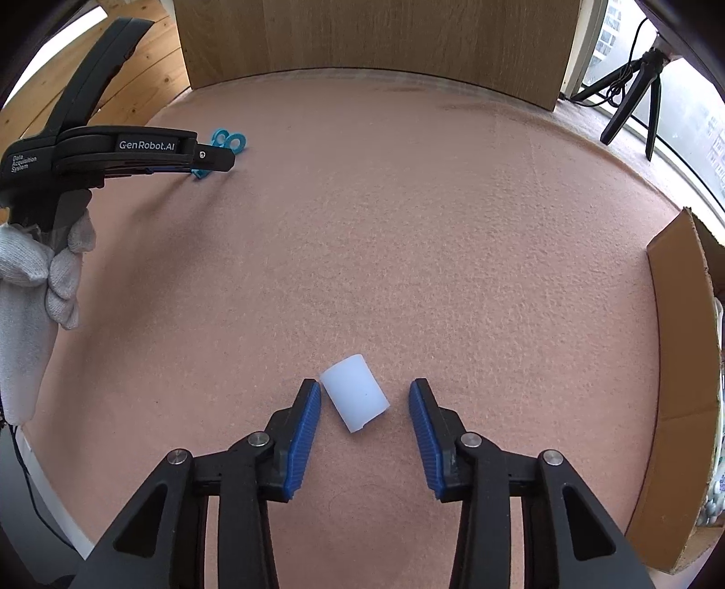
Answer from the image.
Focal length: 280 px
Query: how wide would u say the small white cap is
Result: In reality, the small white cap is 2.1 centimetres wide.
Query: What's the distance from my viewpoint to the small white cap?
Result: From the look of it, the small white cap is 11.7 centimetres from the camera.
